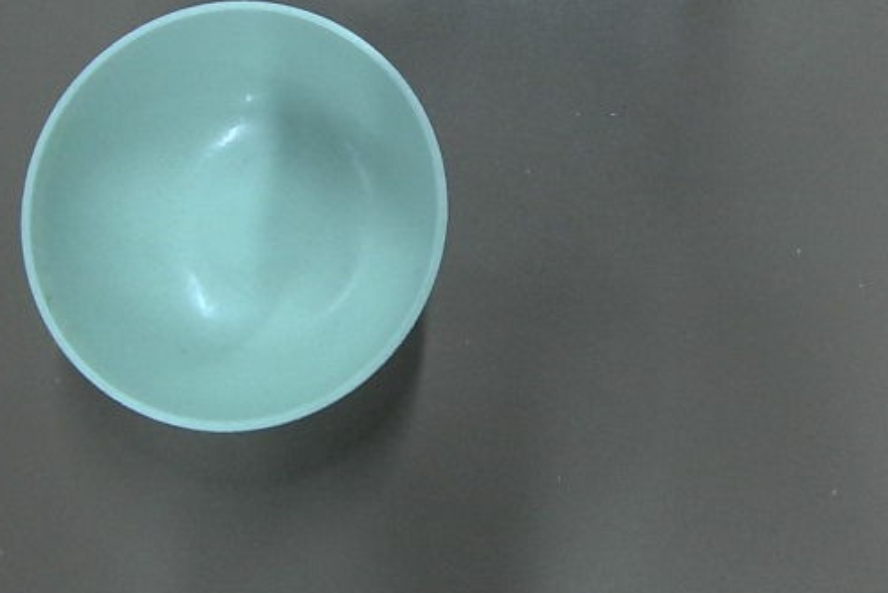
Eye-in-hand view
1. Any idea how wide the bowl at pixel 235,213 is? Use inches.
5.2
